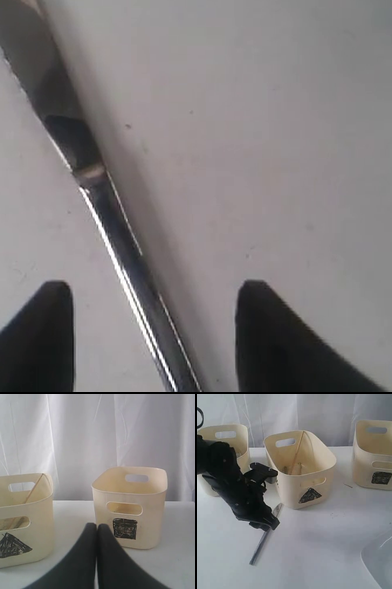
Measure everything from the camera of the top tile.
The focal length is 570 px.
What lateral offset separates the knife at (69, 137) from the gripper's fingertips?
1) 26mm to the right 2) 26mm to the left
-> 2
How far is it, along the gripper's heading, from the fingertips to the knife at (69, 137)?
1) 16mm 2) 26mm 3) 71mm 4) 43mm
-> 3
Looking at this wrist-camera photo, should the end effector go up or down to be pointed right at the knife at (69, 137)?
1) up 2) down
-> 1
